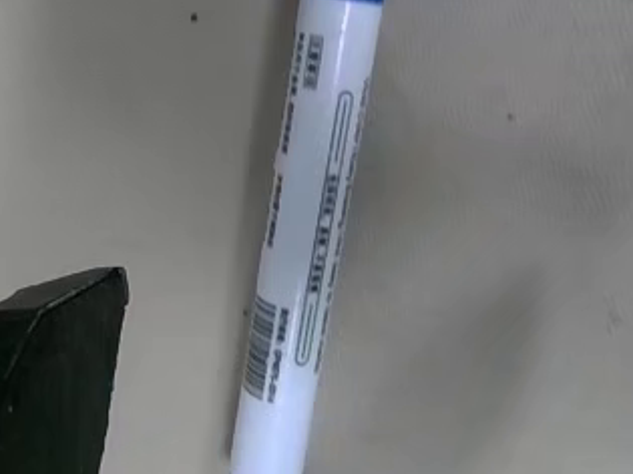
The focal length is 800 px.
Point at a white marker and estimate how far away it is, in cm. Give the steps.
Pixel: (314, 143)
Edge pixels: (277, 145), (357, 158)
Apparent span = √((357 − 277)² + (158 − 145)²) = 81 px
Real span ≈ 1.3 cm
Distance from the camera = focal length × real span ÷ apparent span = 800 × 1.3 ÷ 81 = 12.8 cm
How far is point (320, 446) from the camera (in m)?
0.152
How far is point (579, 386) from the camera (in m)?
0.131
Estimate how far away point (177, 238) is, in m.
0.151
